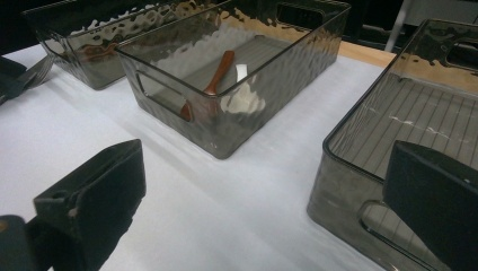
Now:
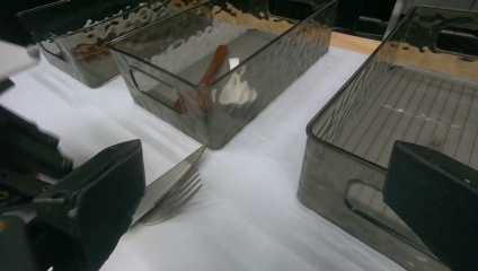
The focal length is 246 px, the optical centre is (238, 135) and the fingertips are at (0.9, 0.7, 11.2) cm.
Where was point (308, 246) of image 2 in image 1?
[316, 263]
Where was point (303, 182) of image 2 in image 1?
[315, 197]
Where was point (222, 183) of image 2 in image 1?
[228, 194]
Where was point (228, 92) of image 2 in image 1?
[237, 101]
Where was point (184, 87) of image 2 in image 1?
[193, 95]
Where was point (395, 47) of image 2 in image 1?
[405, 60]
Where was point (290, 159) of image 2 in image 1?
[299, 172]
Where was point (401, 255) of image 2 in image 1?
out of view
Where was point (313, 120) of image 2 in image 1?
[330, 135]
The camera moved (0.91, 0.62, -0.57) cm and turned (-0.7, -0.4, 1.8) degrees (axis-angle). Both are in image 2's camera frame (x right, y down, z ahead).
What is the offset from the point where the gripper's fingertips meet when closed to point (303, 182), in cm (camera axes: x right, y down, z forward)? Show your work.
Match in image 1: (315, 197)
Lens distortion: small
Without the rotation = (315, 197) rotated by (0.7, 0.4, -1.8) degrees = (319, 191)
Shift in x = 319 - 303 = 16 px
Pixels from centre = 319 - 238 = 81 px
Depth = (focal length * move right - pixels from centre * move ahead) / shift = (246 * 0.91 - 81 * (-0.57)) / 16 = (223.86 - (-46.17)) / 16 = 270.03 / 16 = 16.9 cm
Right of the camera = (x - centre x) * depth / focal length = (303 - 238) * 16.9 / 246 = 4.5 cm
Down from the camera = (y - centre y) * depth / focal length = (182 - 135) * 16.9 / 246 = 3.2 cm
From the fingertips = (right, down, depth) - fingertips = (4.5, 3.2, 16.9) - (0.9, 0.7, 11.2) = (3.6, 2.5, 5.7) cm
Is that point where the fingertips would close? no
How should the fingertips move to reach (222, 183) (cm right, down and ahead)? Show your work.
Match in image 1: (228, 194)
Lens distortion: small
Without the rotation = (228, 194) rotated by (0.7, 0.4, -1.8) degrees = (232, 191)
Shift in x = 232 - 222 = 10 px
Pixels from centre = 232 - 238 = -6 px
Depth = (focal length * move right - pixels from centre * move ahead) / shift = (246 * 0.91 - (-6) * (-0.57)) / 10 = (223.86 - 3.42) / 10 = 220.44 / 10 = 22.0 cm
Right of the camera = (x - centre x) * depth / focal length = (222 - 238) * 22.0 / 246 = -1.4 cm
Down from the camera = (y - centre y) * depth / focal length = (183 - 135) * 22.0 / 246 = 4.3 cm
From the fingertips = (right, down, depth) - fingertips = (-1.4, 4.3, 22.0) - (0.9, 0.7, 11.2) = (-2.3, 3.6, 10.8) cm
Is that point where the fingertips would close? no
